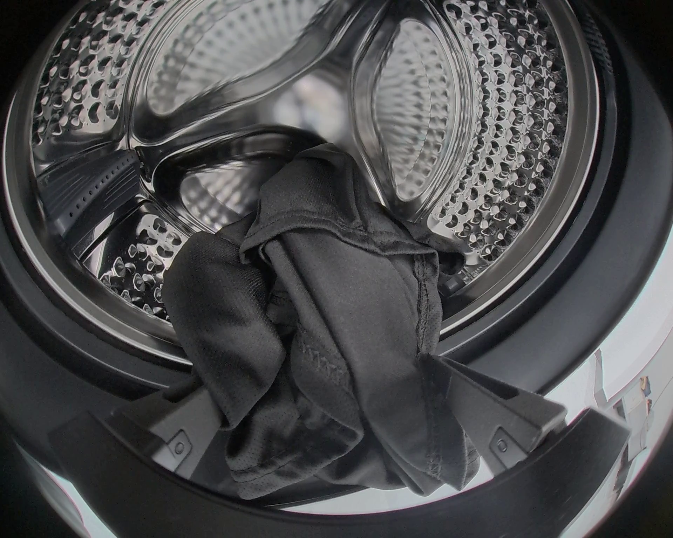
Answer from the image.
Q: Range to pixel <373, 168>, in cm?
A: 23
Q: Please verify whether the lens is less than 30 cm from pixel <292, 109>. Answer yes or no.
A: yes
Q: Tell me how far it is between pixel <468, 156> and pixel <404, 160>. In cm, please.
A: 11
